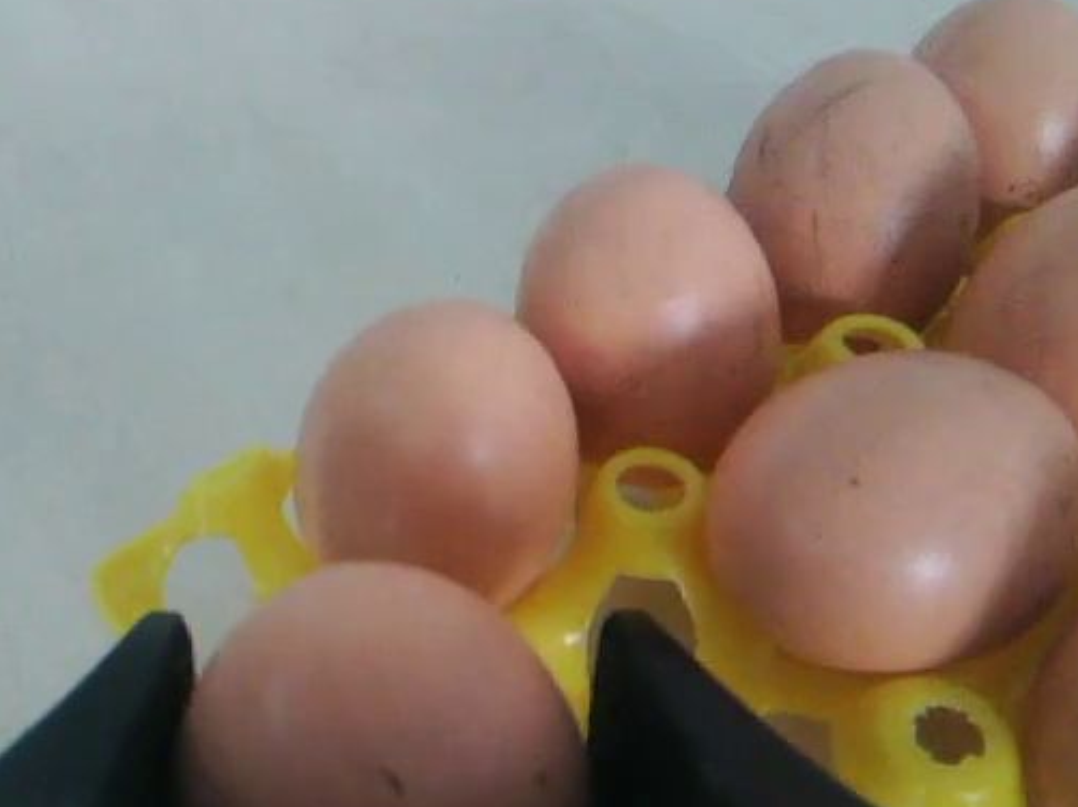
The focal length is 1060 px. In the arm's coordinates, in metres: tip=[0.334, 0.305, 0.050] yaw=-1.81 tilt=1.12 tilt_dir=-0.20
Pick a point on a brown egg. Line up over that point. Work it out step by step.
Brown egg: at (384, 775)
Where the gripper would land: (400, 685)
Gap right in the picture: about 0.000 m
Gap up in the picture: about -0.021 m
Picture right, in the arm's axes = (cos(yaw), sin(yaw)) = (cos(-1.81), sin(-1.81)) = (-0.237, -0.972)
Picture up, in the arm's axes = (-sin(yaw), cos(yaw)) = (0.972, -0.237)
Move = gap right * picture right + gap up * picture up = 0.000 * (-0.237, -0.972) + (-0.021) * (0.972, -0.237) = (-0.020, 0.005) m
Target = tip + move = (0.334, 0.305) + (-0.020, 0.005) = (0.314, 0.310) m
Distance to move = sqrt((-0.020)^2 + 0.005^2) = 0.021 m
Lined up before moving (within 0.02 m)? 0.021 >= 0.02, so no
